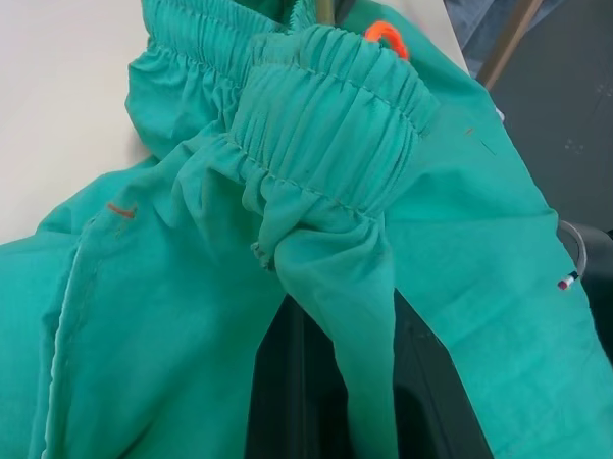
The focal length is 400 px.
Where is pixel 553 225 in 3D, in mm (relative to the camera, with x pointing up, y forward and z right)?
(1, 134, 82)

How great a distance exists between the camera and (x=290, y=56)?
2.78 inches

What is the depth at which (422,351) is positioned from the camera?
0.07 metres

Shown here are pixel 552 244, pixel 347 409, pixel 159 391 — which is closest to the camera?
pixel 347 409

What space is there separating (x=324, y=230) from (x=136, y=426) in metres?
0.07

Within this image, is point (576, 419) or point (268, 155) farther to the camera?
point (576, 419)

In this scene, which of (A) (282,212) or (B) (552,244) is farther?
(B) (552,244)

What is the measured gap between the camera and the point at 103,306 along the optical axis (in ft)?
0.32

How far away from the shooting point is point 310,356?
63 millimetres

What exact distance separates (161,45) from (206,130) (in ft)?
0.13

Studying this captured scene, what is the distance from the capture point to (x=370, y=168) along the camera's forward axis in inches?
2.63

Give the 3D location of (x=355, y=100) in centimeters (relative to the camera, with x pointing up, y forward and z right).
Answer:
(2.1, 6.6, 0.8)

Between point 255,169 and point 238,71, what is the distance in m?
0.06

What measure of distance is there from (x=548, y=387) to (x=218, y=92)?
0.12 metres

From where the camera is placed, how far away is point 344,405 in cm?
6.2

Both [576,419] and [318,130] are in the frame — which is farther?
[576,419]

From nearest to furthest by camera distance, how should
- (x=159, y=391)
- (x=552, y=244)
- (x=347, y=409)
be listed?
(x=347, y=409), (x=159, y=391), (x=552, y=244)

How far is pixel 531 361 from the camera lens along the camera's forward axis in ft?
0.35

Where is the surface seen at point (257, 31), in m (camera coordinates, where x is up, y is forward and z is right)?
(0.055, 0.110, -0.014)

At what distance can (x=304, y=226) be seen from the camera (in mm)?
69

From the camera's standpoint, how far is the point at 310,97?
0.222ft
